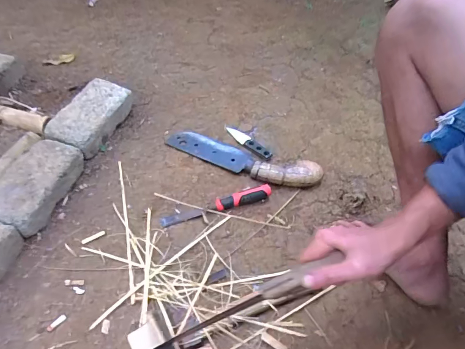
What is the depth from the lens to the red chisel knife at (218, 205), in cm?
74.0
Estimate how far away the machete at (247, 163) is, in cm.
82.1
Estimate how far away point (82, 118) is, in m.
0.820
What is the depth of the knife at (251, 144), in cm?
87.3
